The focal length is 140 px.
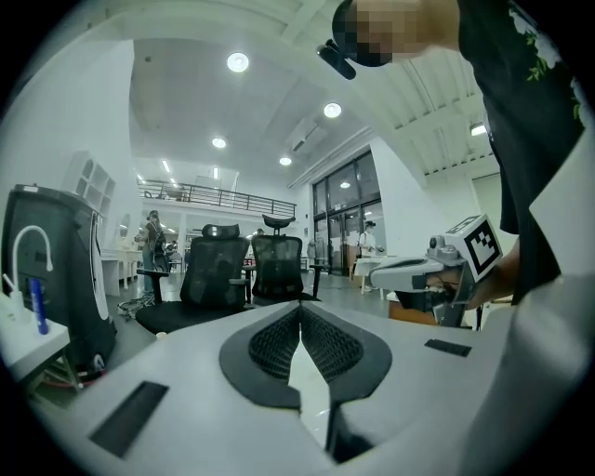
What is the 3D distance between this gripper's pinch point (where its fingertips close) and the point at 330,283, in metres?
4.336

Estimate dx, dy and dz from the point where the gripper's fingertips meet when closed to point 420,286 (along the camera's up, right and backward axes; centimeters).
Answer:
(-0.4, 13.1, -1.7)

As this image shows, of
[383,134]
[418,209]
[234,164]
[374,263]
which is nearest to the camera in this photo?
[383,134]

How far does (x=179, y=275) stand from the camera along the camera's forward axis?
3777mm

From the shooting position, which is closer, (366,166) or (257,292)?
(257,292)

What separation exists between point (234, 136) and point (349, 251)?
6540 millimetres

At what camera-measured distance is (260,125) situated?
449.4 centimetres

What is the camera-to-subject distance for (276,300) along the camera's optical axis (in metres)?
1.121

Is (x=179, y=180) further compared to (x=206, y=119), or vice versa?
(x=179, y=180)

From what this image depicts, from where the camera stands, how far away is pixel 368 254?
3.004 metres

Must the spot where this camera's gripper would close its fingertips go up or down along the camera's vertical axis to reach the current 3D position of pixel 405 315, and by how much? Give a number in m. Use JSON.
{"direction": "down", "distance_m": 0.537}

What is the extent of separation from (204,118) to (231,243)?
577.6 cm

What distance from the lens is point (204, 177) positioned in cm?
555.9

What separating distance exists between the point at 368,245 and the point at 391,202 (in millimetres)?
1735

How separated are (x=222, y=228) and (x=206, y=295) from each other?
621mm

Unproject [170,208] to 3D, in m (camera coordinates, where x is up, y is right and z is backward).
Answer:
(1.062, -4.884, -4.179)

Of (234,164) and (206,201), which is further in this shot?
(234,164)

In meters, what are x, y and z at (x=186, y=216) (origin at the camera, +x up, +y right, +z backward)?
(0.792, -4.356, -4.542)

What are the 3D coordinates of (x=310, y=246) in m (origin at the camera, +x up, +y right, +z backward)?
(-0.486, 0.505, -6.639)

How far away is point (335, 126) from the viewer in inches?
175.33

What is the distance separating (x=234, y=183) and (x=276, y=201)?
2.406 meters

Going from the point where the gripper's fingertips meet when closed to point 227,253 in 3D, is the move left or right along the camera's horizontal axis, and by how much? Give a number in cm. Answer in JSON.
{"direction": "left", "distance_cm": 61.7}

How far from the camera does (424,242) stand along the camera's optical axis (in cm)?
284.5

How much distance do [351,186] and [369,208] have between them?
4.135 ft

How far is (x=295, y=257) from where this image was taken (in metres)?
1.445

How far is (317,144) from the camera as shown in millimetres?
5398

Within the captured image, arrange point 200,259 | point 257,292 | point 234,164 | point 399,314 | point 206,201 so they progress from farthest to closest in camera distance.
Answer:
point 234,164, point 206,201, point 257,292, point 200,259, point 399,314
